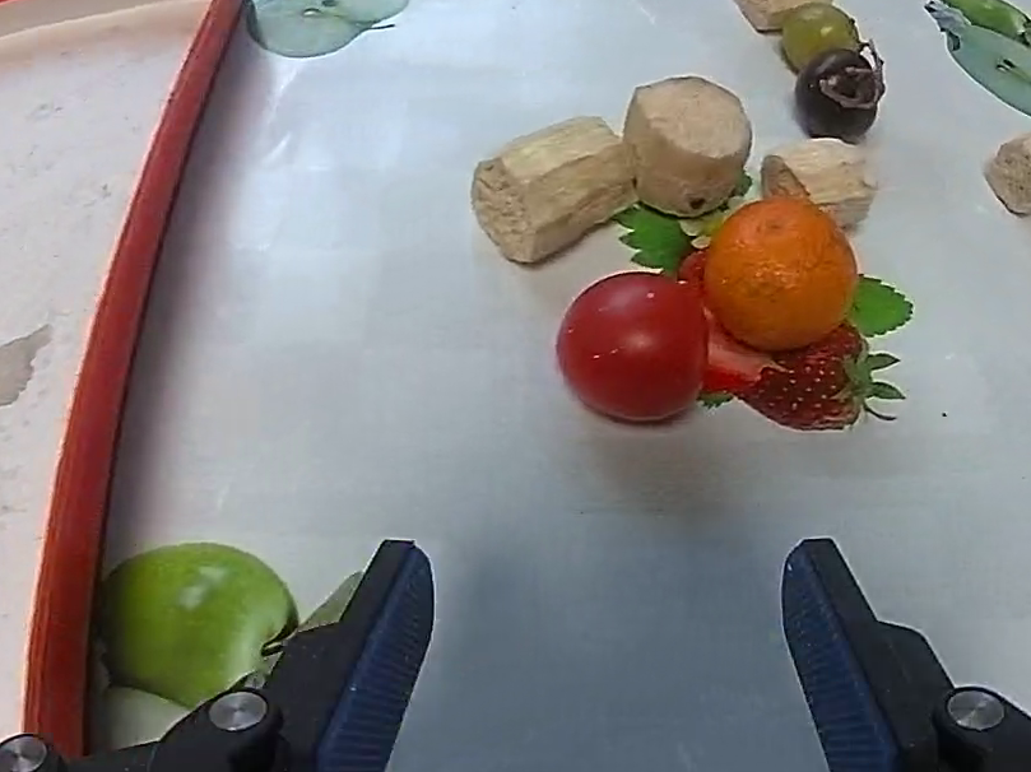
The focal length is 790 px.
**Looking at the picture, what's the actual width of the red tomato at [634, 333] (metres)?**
0.031

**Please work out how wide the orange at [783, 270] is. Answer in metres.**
0.036

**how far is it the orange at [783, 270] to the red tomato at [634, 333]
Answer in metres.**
0.038

